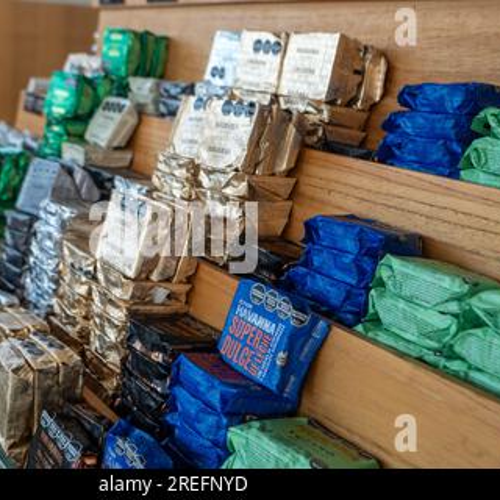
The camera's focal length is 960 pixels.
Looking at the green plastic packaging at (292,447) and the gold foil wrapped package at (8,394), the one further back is the gold foil wrapped package.
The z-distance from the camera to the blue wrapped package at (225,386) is 51.2 cm.
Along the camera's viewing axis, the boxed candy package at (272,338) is 52.2 cm out.
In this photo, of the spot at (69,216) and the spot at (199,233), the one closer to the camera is the spot at (199,233).
